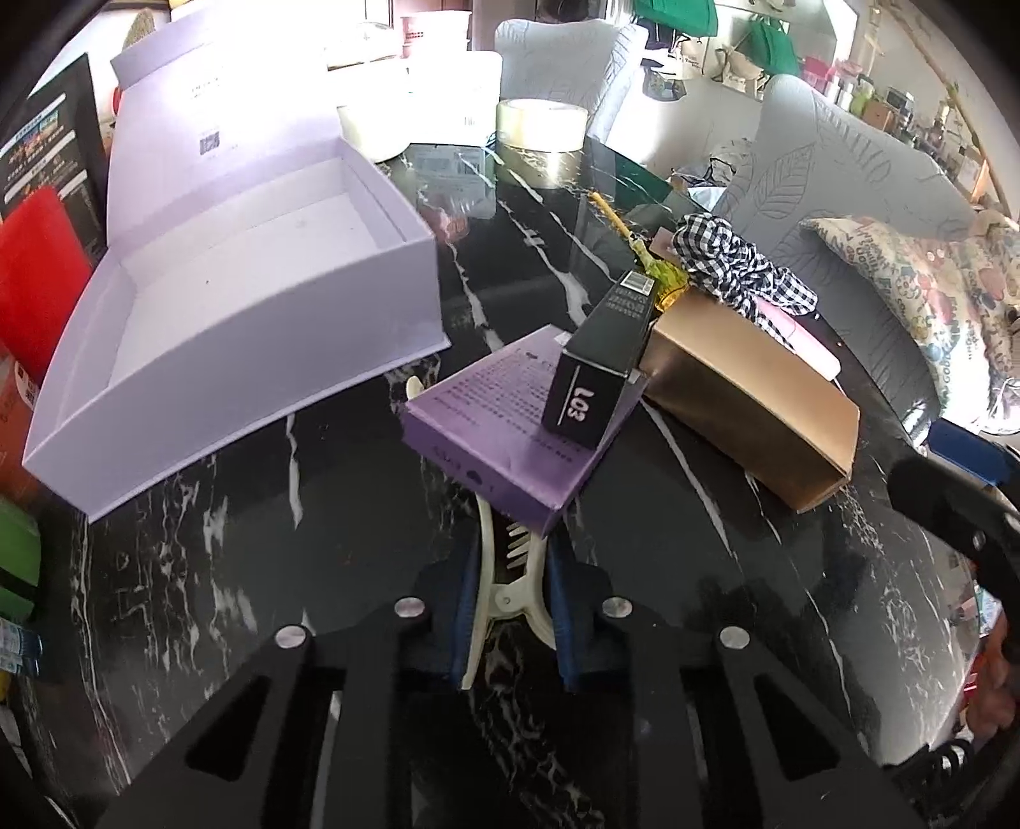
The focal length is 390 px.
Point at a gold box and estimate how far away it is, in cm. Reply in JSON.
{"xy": [745, 393], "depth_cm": 12.4}
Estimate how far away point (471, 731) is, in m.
0.095
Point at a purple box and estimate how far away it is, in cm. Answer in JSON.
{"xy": [476, 424], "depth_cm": 10.1}
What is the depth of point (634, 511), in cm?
13.8
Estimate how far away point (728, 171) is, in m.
1.334
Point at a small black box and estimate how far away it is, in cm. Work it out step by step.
Pixel: (597, 364)
Edges: (568, 339), (632, 370)
Size in the image = √((632 − 568)² + (370 − 339)²) = 71 px
Real size ≈ 1.8 cm
Depth = focal length × real size ÷ size in the image = 390 × 1.8 ÷ 71 = 9.9 cm
